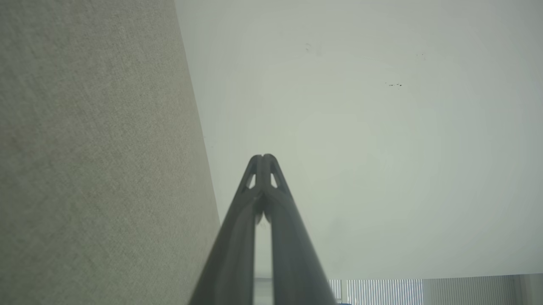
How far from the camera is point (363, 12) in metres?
0.466

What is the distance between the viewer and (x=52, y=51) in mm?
125

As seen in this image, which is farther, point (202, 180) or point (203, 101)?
point (203, 101)

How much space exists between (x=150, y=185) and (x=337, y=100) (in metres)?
0.513

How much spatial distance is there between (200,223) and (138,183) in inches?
8.19

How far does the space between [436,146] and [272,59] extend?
567mm

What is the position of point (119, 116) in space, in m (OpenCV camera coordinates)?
(-0.136, -0.025, 0.187)

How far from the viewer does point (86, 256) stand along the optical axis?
15.2cm

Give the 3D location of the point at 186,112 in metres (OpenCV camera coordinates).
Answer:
(-0.136, -0.052, 0.339)

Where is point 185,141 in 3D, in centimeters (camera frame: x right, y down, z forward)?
(-13.4, -0.5, 33.2)

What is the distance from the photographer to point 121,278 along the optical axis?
18.9cm

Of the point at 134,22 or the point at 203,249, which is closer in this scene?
the point at 134,22

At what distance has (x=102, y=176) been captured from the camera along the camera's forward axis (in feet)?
0.550

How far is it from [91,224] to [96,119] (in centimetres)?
8.3

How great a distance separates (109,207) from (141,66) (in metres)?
0.145

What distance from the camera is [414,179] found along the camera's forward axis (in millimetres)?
703

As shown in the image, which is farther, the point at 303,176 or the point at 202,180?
the point at 303,176

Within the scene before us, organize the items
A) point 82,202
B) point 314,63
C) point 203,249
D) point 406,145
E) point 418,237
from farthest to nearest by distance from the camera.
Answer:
point 418,237 > point 406,145 > point 314,63 > point 203,249 > point 82,202

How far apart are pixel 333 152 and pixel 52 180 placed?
66.1 cm

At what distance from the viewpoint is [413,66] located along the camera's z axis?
529 millimetres

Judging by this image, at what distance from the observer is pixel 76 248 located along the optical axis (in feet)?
0.472

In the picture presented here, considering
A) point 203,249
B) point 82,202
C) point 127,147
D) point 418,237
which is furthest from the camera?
point 418,237

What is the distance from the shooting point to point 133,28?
0.205 m
